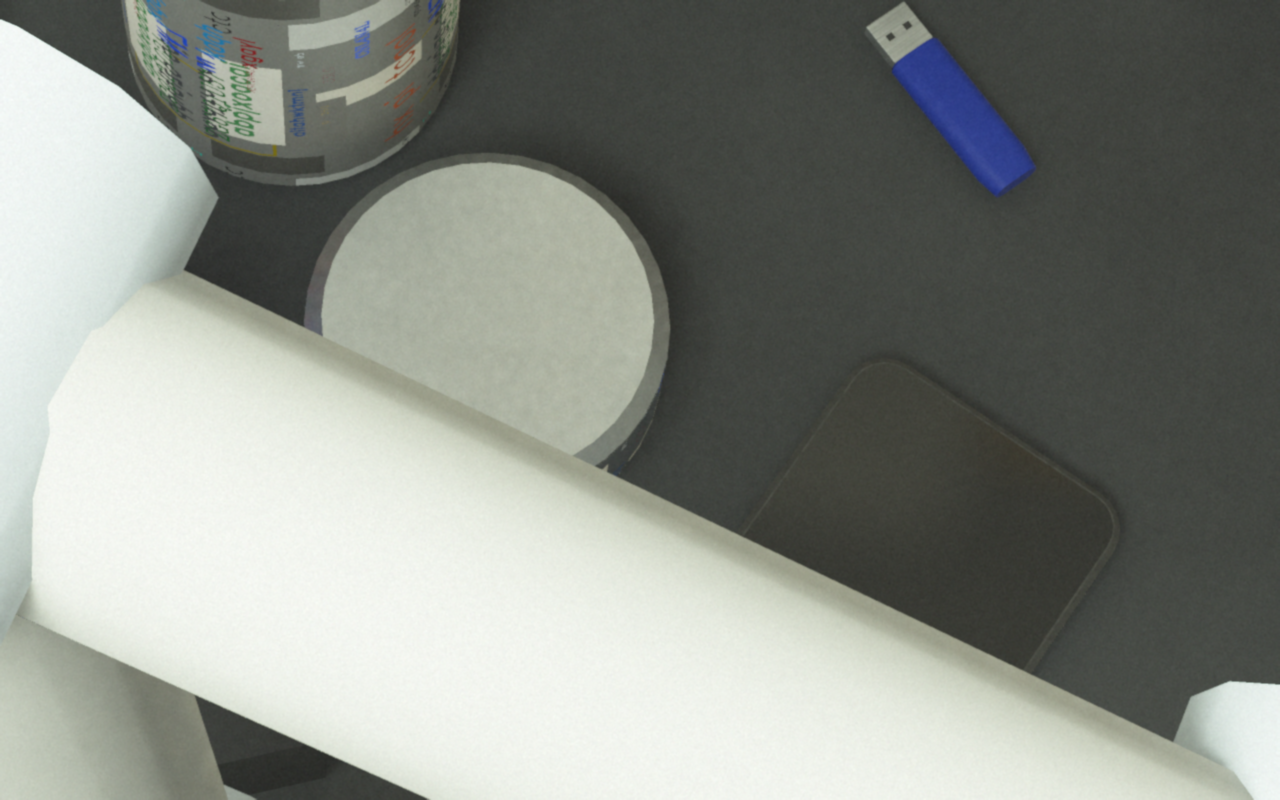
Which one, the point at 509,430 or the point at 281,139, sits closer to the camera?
the point at 509,430

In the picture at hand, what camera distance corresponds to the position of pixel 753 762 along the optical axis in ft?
1.497

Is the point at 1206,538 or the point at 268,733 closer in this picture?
the point at 268,733

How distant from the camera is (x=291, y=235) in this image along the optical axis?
1012mm

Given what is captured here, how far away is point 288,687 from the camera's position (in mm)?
448

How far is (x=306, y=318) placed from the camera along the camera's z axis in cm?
97.2

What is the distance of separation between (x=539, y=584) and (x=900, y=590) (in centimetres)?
54.1

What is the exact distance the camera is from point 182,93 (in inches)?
38.38

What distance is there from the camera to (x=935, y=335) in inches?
39.92

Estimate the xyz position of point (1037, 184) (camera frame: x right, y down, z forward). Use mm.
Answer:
(97, -53, 1028)

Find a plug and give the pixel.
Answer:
[951,100]

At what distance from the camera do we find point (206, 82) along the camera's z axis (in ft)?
3.143

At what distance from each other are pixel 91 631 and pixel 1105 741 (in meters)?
0.116

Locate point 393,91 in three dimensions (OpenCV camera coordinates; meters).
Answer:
(-0.057, -0.072, 0.975)

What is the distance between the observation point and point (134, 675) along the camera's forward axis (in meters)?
0.543

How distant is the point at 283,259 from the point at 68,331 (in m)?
0.578

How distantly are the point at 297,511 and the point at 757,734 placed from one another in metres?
0.057
